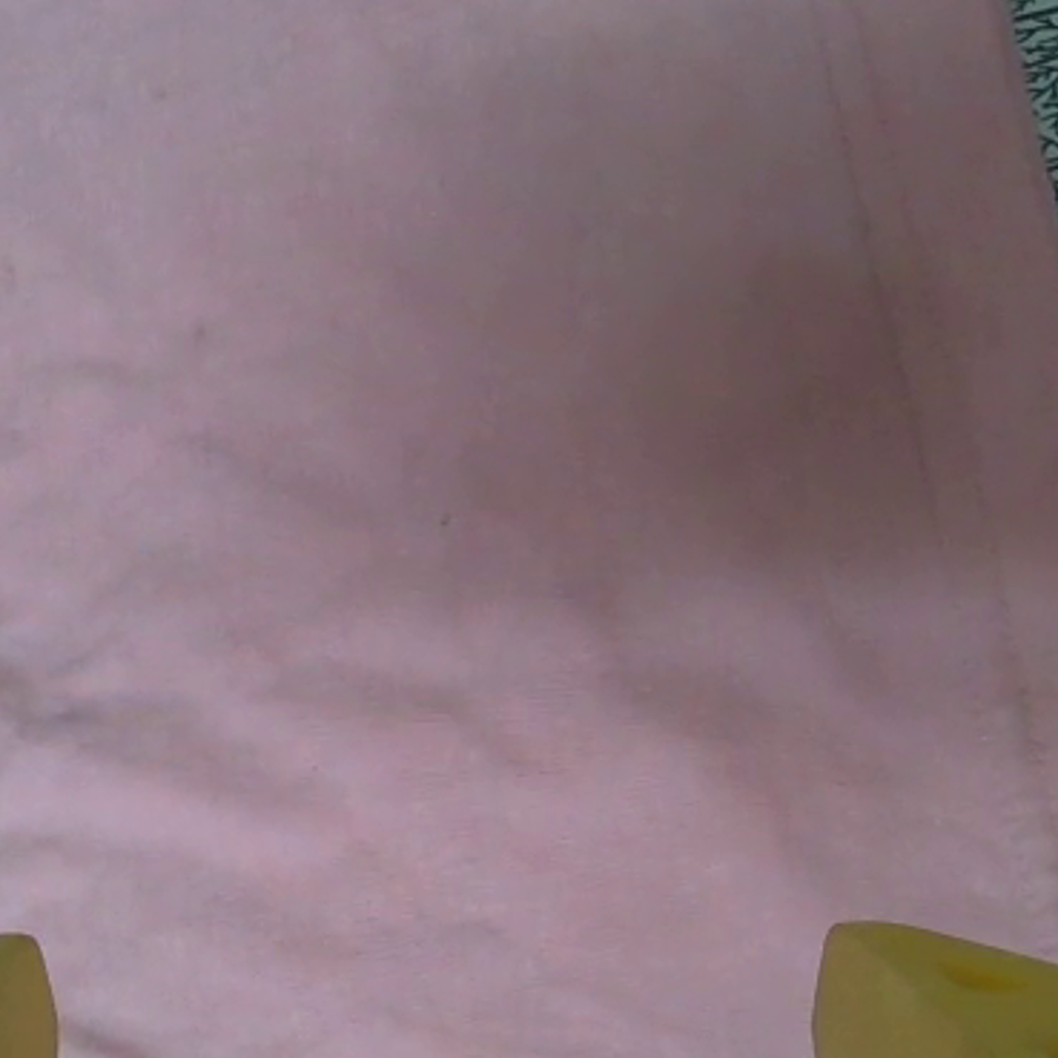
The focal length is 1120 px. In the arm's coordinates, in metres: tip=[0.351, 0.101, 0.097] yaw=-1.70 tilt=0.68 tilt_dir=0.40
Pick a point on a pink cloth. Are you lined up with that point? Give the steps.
Pink cloth: at (334, 448)
Going straight down, the gripper lands at: (639, 858)
Gap right in the image ≈ -0.050 m
Gap up in the image ≈ 0.068 m
Image right, in the arm's axes = (cos(yaw), sin(yaw)) = (cos(-1.70), sin(-1.70)) = (-0.129, -0.992)
Image up, in the arm's axes = (-sin(yaw), cos(yaw)) = (0.992, -0.129)
Move = gap right * image right + gap up * image up = -0.050 * (-0.129, -0.992) + 0.068 * (0.992, -0.129) = (0.074, 0.041) m
Target = tip + move = (0.351, 0.101) + (0.074, 0.041) = (0.425, 0.142) m
Distance to move = sqrt(0.074^2 + 0.041^2) = 0.085 m
Lined up (within 0.02 m)? 0.085 >= 0.02, so no
